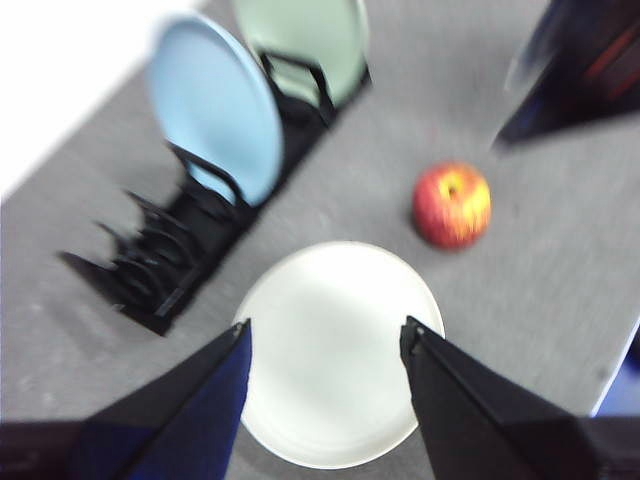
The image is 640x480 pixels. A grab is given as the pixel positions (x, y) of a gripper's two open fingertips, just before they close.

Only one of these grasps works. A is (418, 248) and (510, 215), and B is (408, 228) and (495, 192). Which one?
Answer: B

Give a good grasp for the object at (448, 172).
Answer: [[402, 215], [500, 206]]

